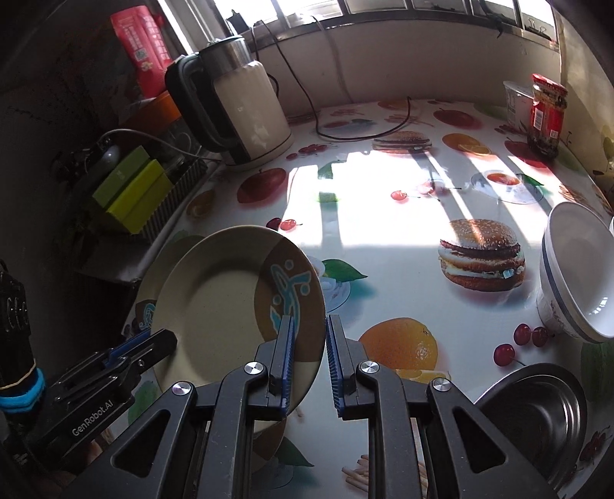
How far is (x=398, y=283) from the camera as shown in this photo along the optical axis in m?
0.189

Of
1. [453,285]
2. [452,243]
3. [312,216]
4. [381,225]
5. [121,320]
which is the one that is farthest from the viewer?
[121,320]

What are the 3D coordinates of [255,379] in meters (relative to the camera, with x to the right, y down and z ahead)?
(-0.017, 0.040, 0.071)

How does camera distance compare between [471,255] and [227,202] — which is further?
[227,202]

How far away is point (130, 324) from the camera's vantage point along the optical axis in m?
0.273

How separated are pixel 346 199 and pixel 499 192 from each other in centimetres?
19.3

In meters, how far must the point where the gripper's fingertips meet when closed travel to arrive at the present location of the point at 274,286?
0.033

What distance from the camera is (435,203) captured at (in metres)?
0.222

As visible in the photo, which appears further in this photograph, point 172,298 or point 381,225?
point 381,225

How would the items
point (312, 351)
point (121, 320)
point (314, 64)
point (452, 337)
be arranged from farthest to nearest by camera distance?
point (314, 64)
point (121, 320)
point (452, 337)
point (312, 351)

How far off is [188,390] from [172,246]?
295mm

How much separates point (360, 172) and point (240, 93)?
0.737ft

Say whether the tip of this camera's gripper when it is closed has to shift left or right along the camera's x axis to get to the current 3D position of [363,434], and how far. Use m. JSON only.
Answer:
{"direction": "right", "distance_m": 0.039}

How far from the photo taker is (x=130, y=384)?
3.72 inches

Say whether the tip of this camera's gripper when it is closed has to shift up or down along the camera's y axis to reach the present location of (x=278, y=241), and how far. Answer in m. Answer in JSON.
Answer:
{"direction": "up", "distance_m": 0.049}

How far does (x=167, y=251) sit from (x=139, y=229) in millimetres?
162

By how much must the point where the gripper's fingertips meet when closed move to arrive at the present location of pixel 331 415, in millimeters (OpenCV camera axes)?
(17, 78, 17)

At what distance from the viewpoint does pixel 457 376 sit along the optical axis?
13.0 centimetres

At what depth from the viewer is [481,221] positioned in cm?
19.1

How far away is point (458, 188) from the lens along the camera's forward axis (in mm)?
223

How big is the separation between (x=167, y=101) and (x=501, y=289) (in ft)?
2.086

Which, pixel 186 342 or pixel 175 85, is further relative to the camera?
pixel 175 85

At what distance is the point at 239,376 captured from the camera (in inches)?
2.83

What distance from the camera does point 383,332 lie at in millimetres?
170

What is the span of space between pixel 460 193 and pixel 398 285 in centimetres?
14.2

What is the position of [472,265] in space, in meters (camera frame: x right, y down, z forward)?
(0.147, 0.005, 0.172)

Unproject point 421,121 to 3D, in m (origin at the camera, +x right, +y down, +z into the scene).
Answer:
(0.204, -0.248, 0.332)
